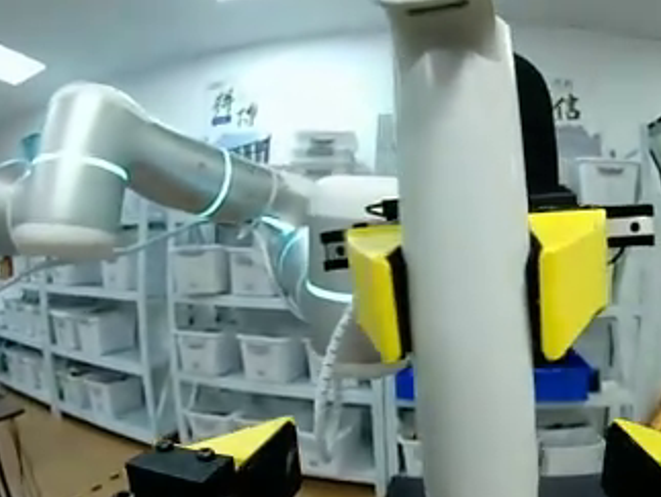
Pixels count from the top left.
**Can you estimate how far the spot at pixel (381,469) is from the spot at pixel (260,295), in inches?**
I get 40.1 in.

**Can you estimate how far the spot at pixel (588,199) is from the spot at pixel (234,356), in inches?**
I get 76.7 in.

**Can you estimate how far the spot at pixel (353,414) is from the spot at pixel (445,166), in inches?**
I get 87.8 in.

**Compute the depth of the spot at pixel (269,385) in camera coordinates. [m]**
Depth: 2.054 m.

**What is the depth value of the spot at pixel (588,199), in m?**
Maybe 1.609 m.

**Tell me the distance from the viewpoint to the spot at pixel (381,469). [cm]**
It's about 186.3 cm away.

